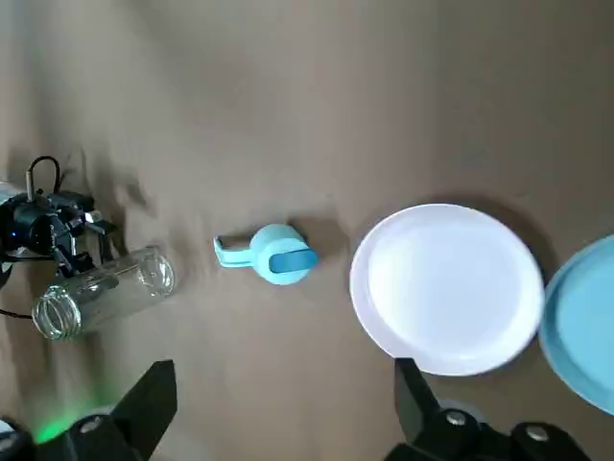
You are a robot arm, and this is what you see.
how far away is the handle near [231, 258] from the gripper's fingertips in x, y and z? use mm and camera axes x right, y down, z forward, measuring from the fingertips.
(-79, -24, 270)
